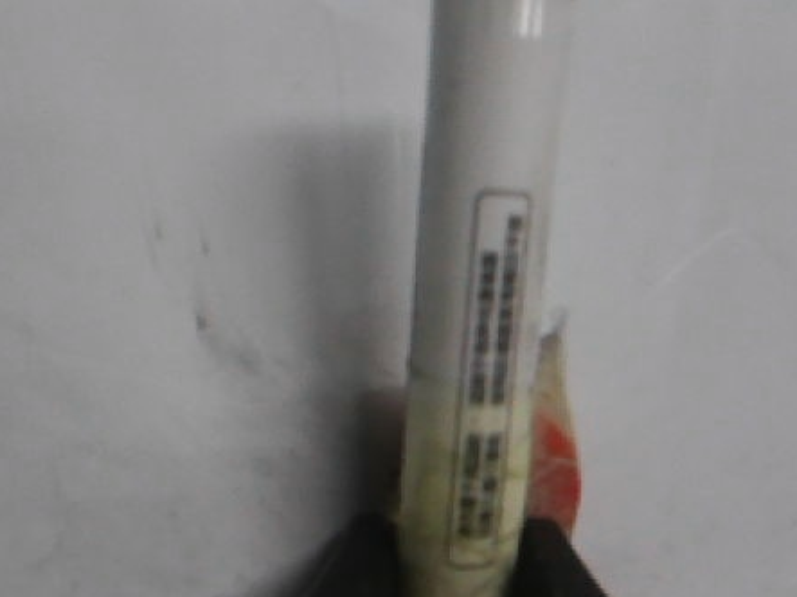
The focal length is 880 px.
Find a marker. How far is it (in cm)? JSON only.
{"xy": [501, 8], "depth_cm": 7.9}
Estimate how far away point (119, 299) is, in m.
0.103
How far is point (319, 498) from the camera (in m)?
0.111
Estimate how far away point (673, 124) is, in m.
0.120
